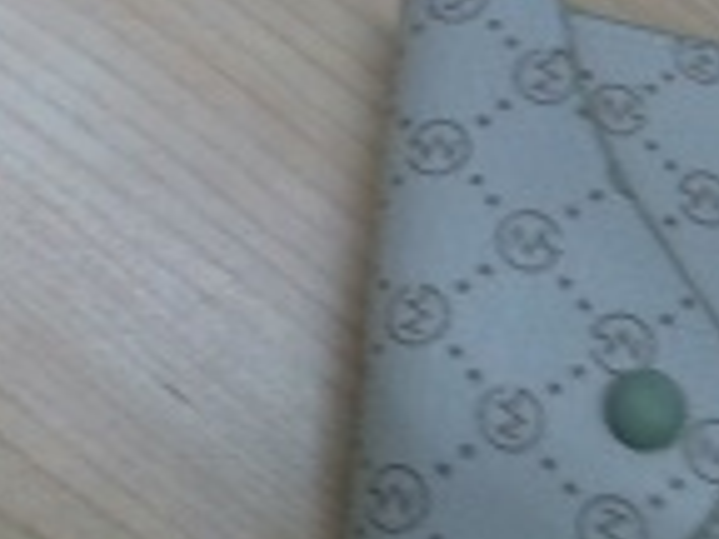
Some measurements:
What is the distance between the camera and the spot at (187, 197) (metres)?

Around 0.164 metres

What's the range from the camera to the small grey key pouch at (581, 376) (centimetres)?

Around 14.6 centimetres

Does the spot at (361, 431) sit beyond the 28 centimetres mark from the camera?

No

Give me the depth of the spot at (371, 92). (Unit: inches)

Around 6.9 inches

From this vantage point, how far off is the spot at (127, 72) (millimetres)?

Around 166 millimetres

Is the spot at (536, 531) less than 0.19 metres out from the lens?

Yes

